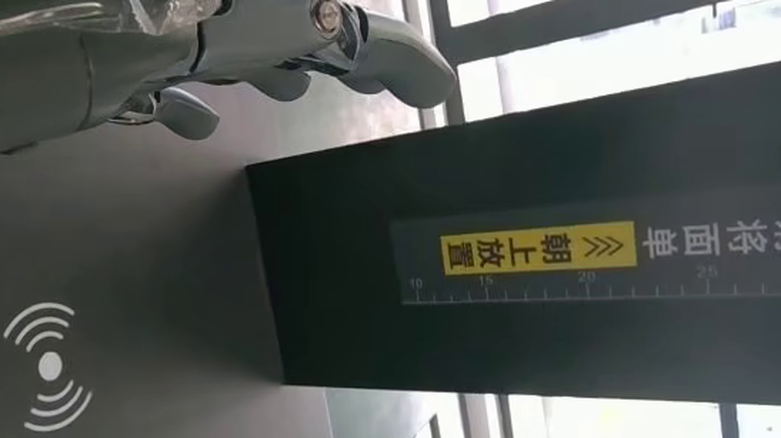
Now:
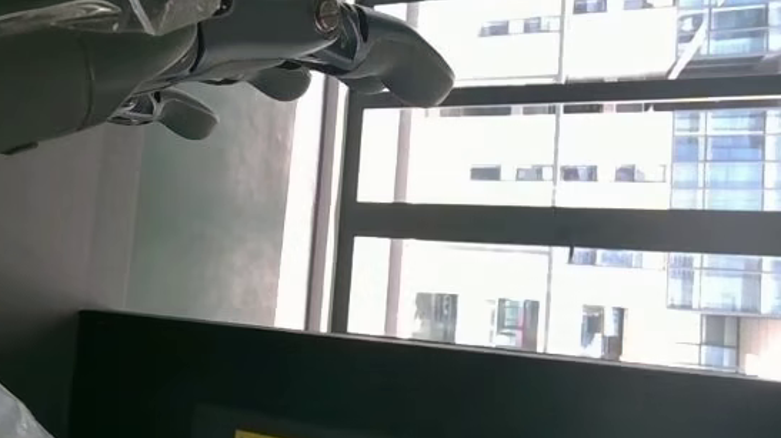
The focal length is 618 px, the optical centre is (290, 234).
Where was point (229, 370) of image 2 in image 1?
[417, 180]
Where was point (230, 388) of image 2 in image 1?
[423, 198]
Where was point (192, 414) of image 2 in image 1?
[388, 234]
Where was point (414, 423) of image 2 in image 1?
[645, 175]
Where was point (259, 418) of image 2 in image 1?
[461, 218]
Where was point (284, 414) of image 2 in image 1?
[490, 207]
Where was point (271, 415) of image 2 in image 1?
[476, 212]
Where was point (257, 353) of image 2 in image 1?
[444, 153]
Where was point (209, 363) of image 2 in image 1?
[393, 179]
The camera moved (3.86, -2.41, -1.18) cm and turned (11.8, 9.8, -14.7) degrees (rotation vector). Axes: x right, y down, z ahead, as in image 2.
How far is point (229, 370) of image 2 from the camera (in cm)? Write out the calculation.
Match in image 1: (417, 180)
Lens distortion: small
Corrected for the turn = (417, 180) rotated by (-11.8, -9.8, 14.7) degrees = (304, 327)
Parallax in x = 304 - 229 = 75 px
Pixels from centre = 304 - 290 = 14 px
Depth = (focal length * move right - pixels from centre * move ahead) / parallax = (618 * 3.86 - 14 * (-1.18)) / 75 = (2385.48 - (-16.52)) / 75 = 2402 / 75 = 32.0 cm
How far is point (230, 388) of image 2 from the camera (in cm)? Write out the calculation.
Match in image 1: (423, 198)
Lens distortion: small
Corrected for the turn = (423, 198) rotated by (-11.8, -9.8, 14.7) degrees = (306, 346)
Parallax in x = 306 - 230 = 76 px
Pixels from centre = 306 - 290 = 16 px
Depth = (focal length * move right - pixels from centre * move ahead) / parallax = (618 * 3.86 - 16 * (-1.18)) / 76 = (2385.48 - (-18.88)) / 76 = 2404.36 / 76 = 31.6 cm
